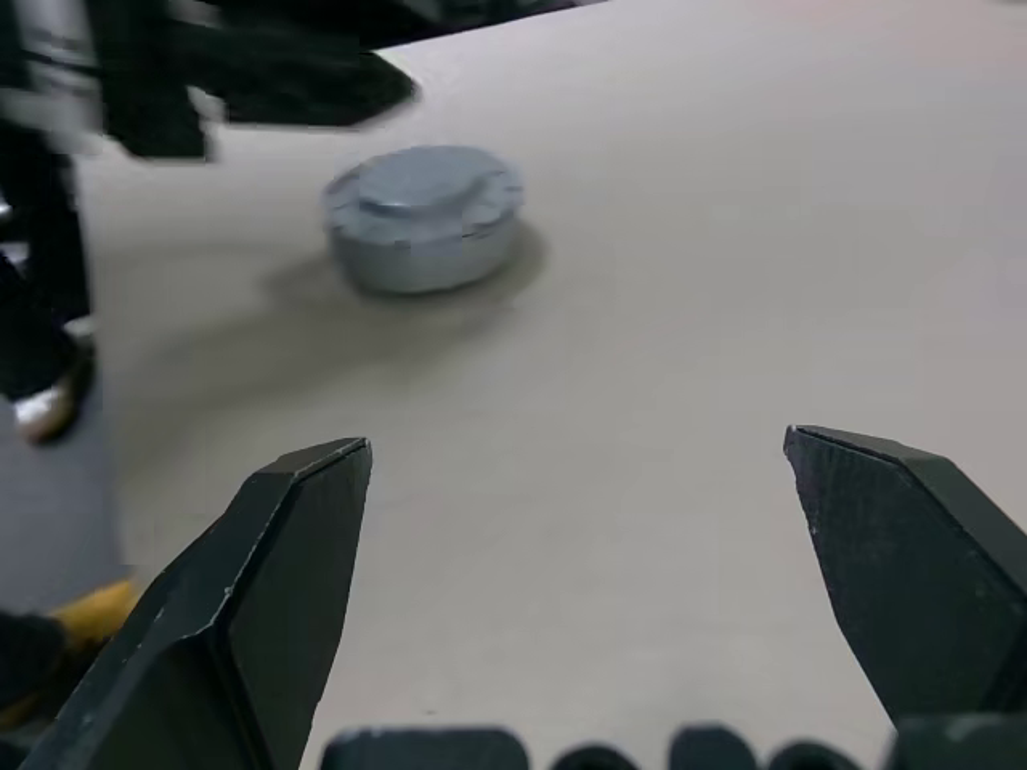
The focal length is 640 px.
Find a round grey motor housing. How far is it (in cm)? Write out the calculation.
Position in the image: (422, 217)
Opposite edges: (326, 219), (514, 219)
Span in pixels = 514 − 326 = 188 px
True span ≈ 8.3 cm
Depth = focal length × true span ÷ span in pixels = 640 × 8.3 ÷ 188 = 28.3 cm
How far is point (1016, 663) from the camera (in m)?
0.059
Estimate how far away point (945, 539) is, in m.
0.067
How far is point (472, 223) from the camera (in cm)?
26.5
